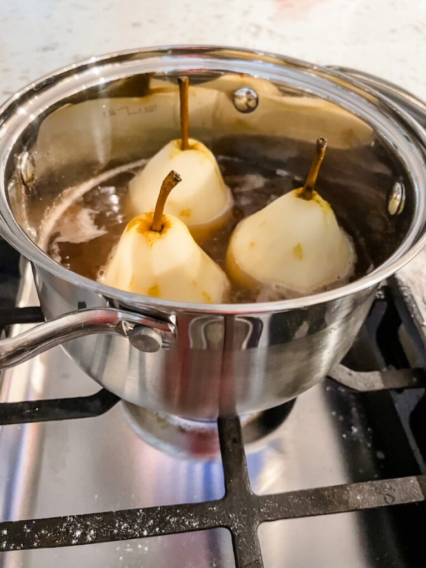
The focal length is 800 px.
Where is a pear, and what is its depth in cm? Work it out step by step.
Position in the image: (196, 183)
Edges: (180, 77), (197, 234)
Apparent size = sqrt((197 - 180)^2 + (234 - 77)^2) = 158 px
Actual size ≈ 8.8 cm
Distance from the camera = focal length * actual size / apparent size = 800 * 8.8 / 158 = 44.6 cm
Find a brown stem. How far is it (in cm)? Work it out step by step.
Position in the image: (184, 111)
Edges: (183, 76), (185, 149)
Apparent size = sqrt((185 - 183)^2 + (149 - 76)^2) = 73 px
Actual size ≈ 3.9 cm
Distance from the camera = focal length * actual size / apparent size = 800 * 3.9 / 73 = 42.7 cm
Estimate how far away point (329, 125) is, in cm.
44.8
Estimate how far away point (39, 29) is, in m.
0.581
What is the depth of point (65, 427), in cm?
42.3
